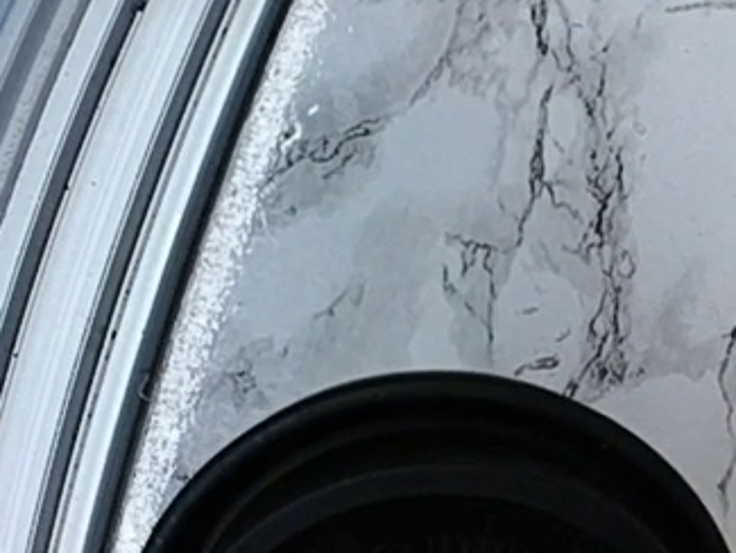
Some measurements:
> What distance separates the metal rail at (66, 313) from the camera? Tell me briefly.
Somewhere near 21.9 centimeters.
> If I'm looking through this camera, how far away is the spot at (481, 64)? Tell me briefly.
Close to 21.9 centimeters.
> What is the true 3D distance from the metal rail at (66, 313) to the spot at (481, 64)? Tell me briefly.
About 14.1 centimeters, straight-line.
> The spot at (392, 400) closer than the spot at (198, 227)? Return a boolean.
True
